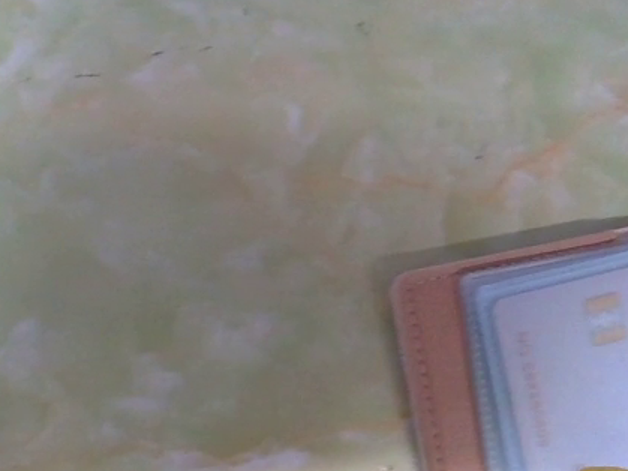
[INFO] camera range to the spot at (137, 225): 0.136 m
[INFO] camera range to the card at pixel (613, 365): 0.146 m
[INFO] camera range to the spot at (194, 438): 0.134 m
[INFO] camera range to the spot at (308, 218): 0.144 m
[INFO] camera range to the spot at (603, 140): 0.160 m
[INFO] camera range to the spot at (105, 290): 0.133 m
